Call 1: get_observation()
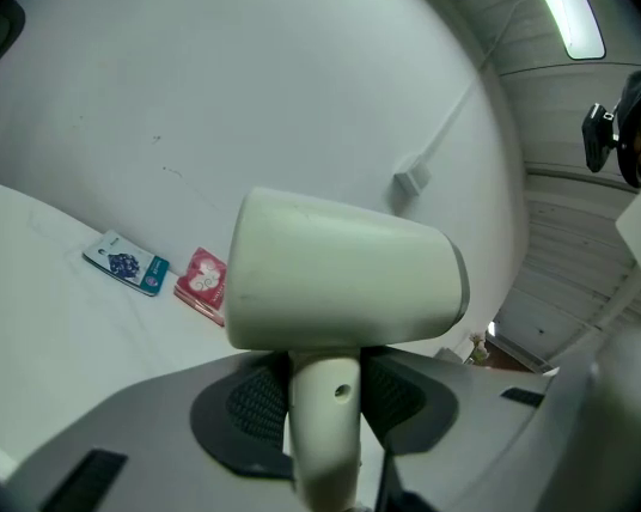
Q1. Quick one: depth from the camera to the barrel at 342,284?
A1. 63 mm

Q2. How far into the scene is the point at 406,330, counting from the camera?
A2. 74 mm

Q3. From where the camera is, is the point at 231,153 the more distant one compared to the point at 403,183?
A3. no

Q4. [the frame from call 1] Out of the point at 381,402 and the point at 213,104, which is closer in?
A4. the point at 381,402

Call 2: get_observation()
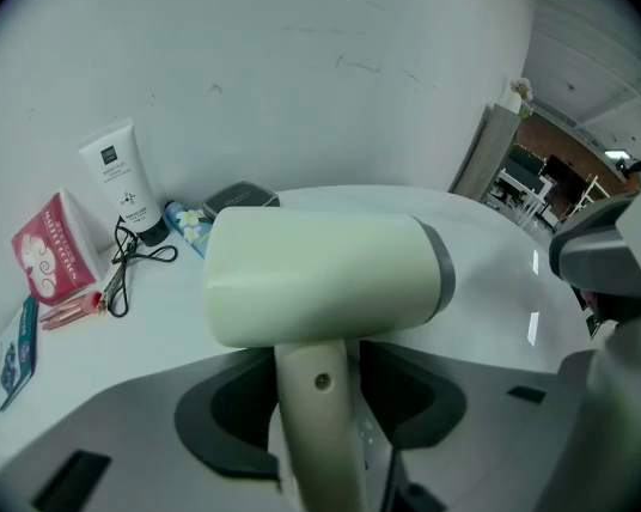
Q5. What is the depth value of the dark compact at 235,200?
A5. 176 mm

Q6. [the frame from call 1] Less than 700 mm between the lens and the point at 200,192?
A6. yes

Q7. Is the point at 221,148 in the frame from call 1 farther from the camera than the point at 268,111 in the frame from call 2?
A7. yes

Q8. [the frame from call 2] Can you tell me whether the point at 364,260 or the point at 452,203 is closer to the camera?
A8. the point at 364,260

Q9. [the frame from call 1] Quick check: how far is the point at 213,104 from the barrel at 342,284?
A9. 443 mm

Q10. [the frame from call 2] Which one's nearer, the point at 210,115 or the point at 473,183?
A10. the point at 210,115

